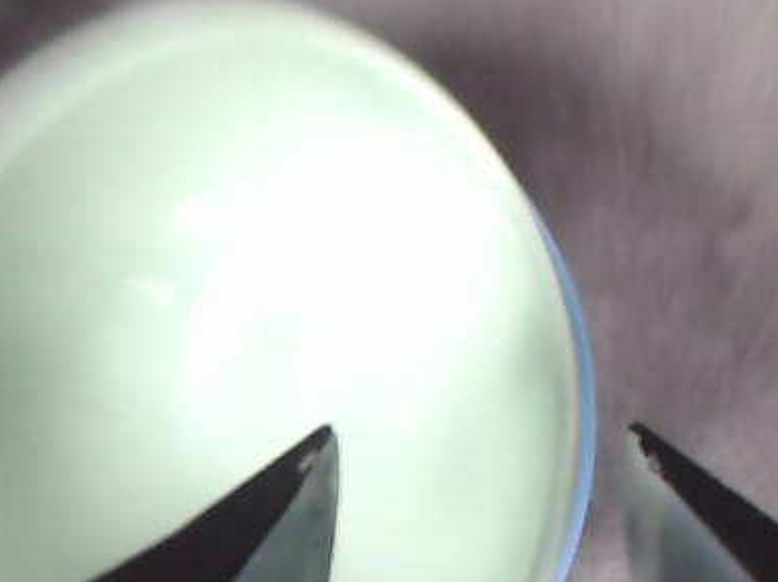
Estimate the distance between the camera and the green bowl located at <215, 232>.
206 mm.

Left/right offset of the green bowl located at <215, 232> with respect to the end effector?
Left: 59 mm.

